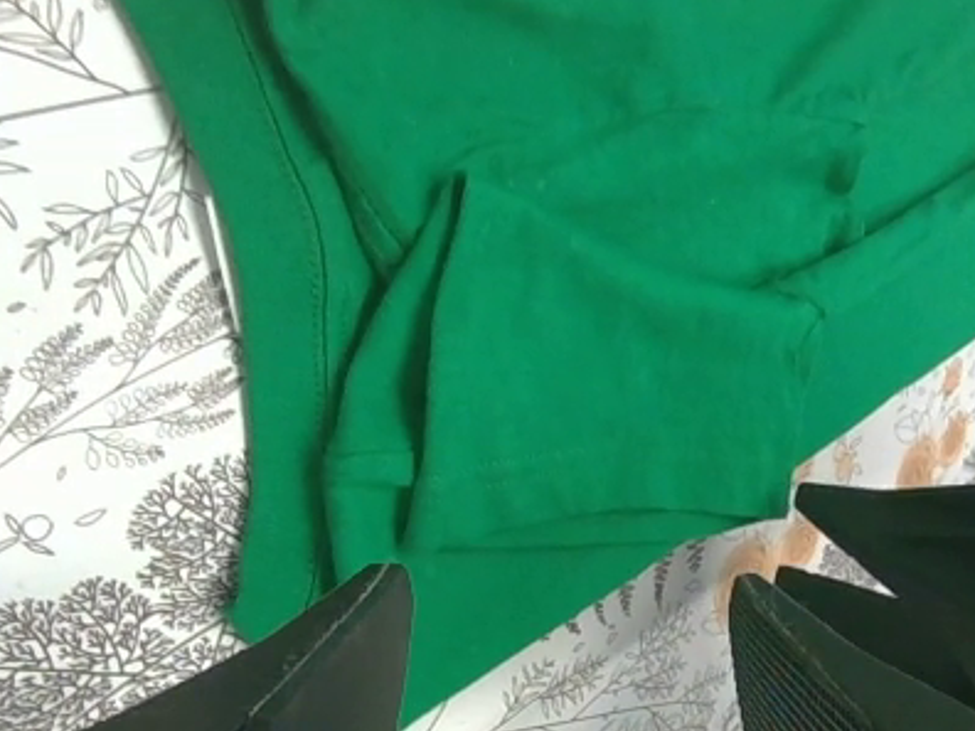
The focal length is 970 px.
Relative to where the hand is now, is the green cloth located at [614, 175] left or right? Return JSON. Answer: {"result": "right"}
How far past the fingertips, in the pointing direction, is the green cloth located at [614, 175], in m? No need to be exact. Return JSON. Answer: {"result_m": 0.16}
